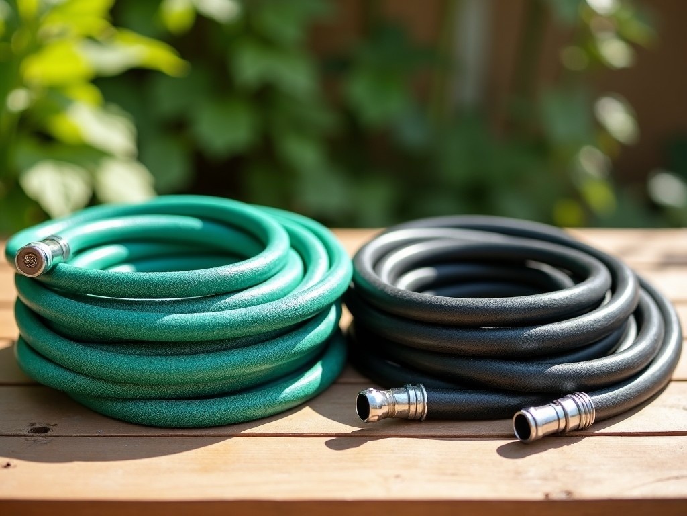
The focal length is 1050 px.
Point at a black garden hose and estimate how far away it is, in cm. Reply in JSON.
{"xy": [506, 326], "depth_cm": 79.0}
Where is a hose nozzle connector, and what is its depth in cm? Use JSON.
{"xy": [554, 418], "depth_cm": 75.1}
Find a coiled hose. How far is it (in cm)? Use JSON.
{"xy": [181, 309], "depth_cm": 77.0}
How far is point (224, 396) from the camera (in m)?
0.787
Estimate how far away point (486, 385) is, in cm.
78.9
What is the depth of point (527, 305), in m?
0.785
